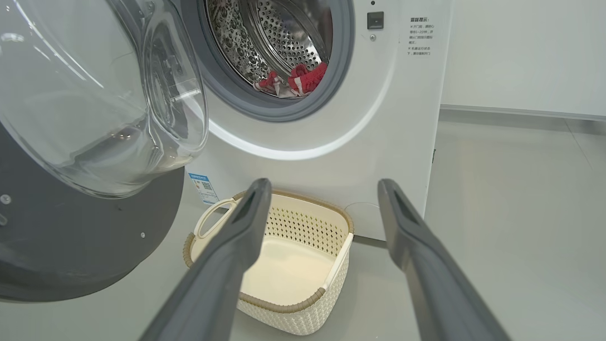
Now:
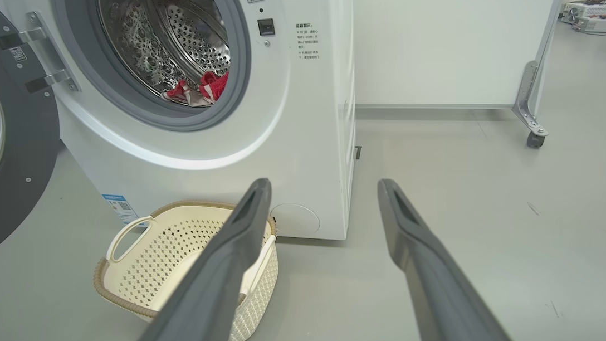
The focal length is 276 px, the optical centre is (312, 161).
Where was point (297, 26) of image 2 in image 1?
[411, 20]
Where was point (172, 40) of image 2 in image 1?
[258, 32]
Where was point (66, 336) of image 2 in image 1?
[149, 298]
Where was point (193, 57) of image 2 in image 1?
[276, 49]
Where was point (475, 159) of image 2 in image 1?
[569, 175]
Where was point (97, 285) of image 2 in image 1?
[186, 257]
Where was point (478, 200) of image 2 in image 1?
[572, 223]
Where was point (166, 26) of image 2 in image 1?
[255, 18]
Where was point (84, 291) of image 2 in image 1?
[166, 259]
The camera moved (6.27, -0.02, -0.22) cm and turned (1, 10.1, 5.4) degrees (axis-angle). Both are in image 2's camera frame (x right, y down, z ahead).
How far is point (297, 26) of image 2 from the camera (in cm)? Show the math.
Match in image 1: (411, 20)
Lens distortion: small
With the camera's turn undone = (411, 20) rotated by (-1, -10.1, -5.4) degrees = (346, 26)
Shift in x = 346 - 297 = 49 px
Pixels from centre = 346 - 312 = 34 px
Depth = (focal length * move right - pixels from centre * move ahead) / shift = (276 * 6.27 - 34 * (-0.22)) / 49 = (1730.52 - (-7.48)) / 49 = 1738 / 49 = 35.5 cm
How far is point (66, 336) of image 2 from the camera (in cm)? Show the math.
Match in image 1: (149, 298)
Lens distortion: too large to triangulate
Estimated depth: about 49.2 cm
